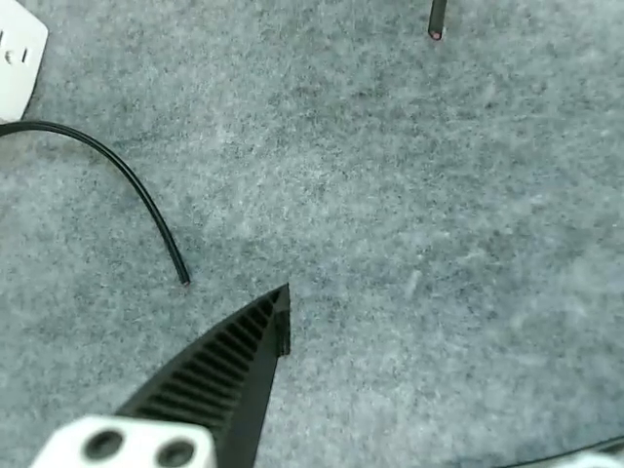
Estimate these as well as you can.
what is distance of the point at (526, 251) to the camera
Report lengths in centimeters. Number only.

15

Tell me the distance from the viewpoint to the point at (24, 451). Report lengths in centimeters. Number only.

18

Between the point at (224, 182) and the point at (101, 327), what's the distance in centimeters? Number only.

8

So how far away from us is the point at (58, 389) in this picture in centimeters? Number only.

18

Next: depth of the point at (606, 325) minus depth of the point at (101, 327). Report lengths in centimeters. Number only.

-4

